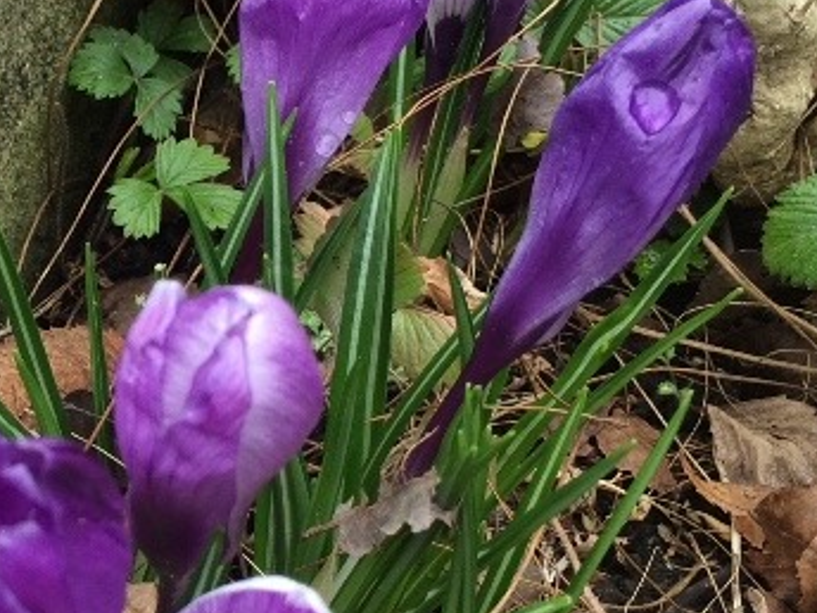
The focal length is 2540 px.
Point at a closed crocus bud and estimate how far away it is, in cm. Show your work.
Location: (613, 174)
Endpoints: (414, 469), (727, 8)
Apparent size = √((727 - 414)² + (469 - 8)²) = 557 px
True size ≈ 8.3 cm
Depth = focal length × true size / apparent size = 2540 × 8.3 / 557 = 37.8 cm
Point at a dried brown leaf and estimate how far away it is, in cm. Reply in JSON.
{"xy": [60, 362], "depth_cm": 52.7}
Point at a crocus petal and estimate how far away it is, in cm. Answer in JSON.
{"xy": [319, 41], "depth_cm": 41.3}
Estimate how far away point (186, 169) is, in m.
0.53
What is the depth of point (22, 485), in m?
0.30
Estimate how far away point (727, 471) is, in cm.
53.0
